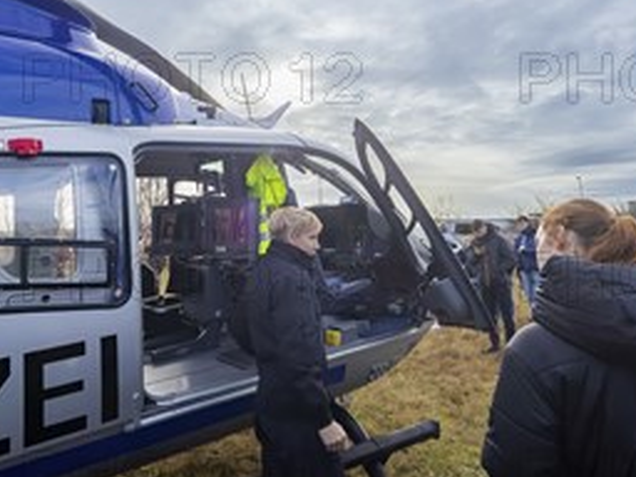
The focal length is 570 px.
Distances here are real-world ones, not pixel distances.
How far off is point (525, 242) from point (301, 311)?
30.1 feet

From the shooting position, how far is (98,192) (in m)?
2.82

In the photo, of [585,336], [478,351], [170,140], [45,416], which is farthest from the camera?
[478,351]

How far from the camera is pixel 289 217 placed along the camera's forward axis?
9.98 feet

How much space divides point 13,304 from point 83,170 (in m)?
0.72

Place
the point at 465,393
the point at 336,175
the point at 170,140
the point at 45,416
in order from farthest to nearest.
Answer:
1. the point at 465,393
2. the point at 336,175
3. the point at 170,140
4. the point at 45,416

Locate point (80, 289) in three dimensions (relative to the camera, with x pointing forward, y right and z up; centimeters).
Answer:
(274, -118, -23)

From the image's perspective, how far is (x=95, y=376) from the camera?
9.00 feet

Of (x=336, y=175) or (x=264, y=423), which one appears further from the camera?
(x=336, y=175)

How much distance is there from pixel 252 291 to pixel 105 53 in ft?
5.58

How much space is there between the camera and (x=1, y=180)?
8.29ft

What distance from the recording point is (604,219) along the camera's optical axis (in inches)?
95.4

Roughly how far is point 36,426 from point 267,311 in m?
1.15

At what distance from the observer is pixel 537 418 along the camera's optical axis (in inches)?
76.9

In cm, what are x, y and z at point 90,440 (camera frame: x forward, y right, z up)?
(282, -112, -94)

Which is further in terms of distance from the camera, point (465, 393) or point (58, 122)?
point (465, 393)

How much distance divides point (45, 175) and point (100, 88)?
0.62 meters

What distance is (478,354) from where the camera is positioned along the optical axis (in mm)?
9138

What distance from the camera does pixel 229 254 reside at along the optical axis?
15.4 feet

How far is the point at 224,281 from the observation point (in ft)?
15.8

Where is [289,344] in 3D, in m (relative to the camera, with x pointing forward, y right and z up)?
(2.83, -0.17, -0.47)

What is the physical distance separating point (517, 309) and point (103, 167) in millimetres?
11855

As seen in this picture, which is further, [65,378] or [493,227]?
[493,227]
